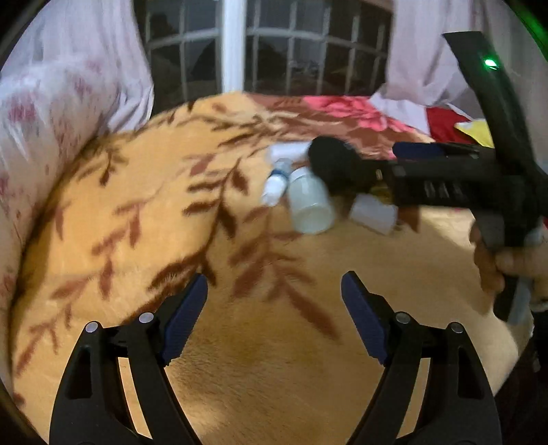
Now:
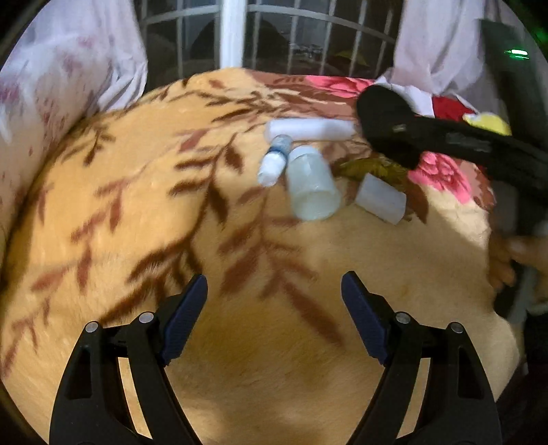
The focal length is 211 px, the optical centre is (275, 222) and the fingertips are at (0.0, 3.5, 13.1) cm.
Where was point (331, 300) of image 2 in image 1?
[331, 303]
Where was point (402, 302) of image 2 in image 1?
[397, 304]
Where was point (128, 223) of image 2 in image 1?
[147, 238]
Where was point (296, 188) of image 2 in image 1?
[296, 206]
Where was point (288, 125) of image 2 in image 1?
[288, 149]
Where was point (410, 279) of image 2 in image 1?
[405, 284]
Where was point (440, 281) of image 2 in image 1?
[435, 285]
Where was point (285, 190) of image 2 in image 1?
[287, 209]
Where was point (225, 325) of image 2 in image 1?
[234, 325]
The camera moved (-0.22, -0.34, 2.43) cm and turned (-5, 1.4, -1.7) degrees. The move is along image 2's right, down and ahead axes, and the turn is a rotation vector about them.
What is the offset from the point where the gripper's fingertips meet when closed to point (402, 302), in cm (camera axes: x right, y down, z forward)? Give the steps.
Same point in image 1: (397, 304)
Lens distortion: too large to triangulate
Estimated depth ≈ 12.6 cm
Right of the camera ≈ 9.2 cm
Down from the camera ≈ 5.8 cm
From the fingertips = (right, down, depth) - fingertips = (9.2, 5.8, 12.6) - (0.0, 3.5, 13.1) = (9.2, 2.3, -0.5) cm
Would the fingertips close on that exact spot? no
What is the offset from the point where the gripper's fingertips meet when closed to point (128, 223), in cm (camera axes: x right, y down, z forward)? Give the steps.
Same point in image 1: (147, 238)
Lens distortion: too large to triangulate
Estimated depth ≈ 15.0 cm
Right of the camera ≈ -12.7 cm
Down from the camera ≈ 0.0 cm
From the fingertips = (right, down, depth) - fingertips = (-12.7, 0.0, 15.0) - (0.0, 3.5, 13.1) = (-12.7, -3.5, 1.9) cm
Would the fingertips close on that exact spot? no
